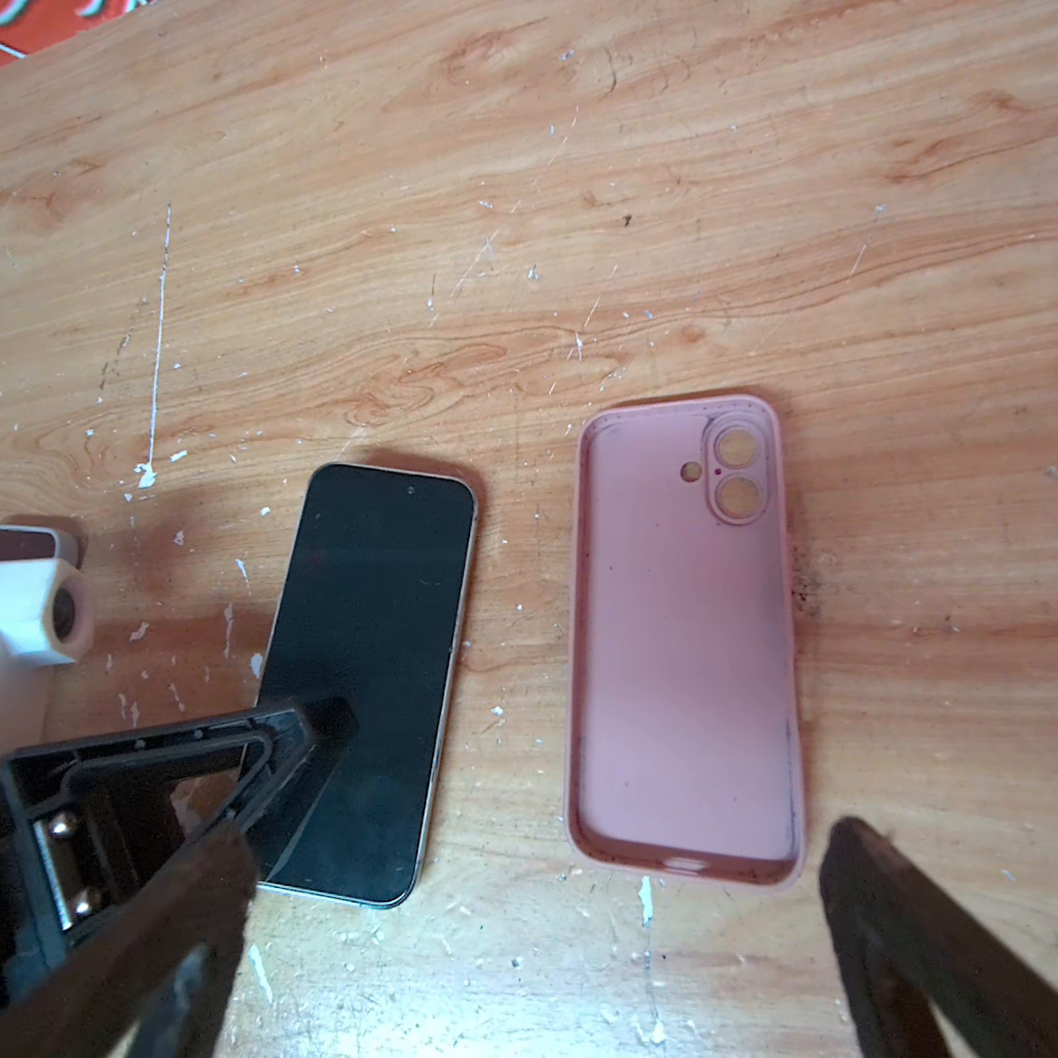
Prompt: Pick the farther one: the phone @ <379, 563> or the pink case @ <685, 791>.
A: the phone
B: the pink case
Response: A

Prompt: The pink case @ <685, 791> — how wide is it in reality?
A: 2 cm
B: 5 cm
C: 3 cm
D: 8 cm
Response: D

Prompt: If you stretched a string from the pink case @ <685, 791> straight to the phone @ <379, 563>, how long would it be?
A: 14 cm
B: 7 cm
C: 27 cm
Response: A

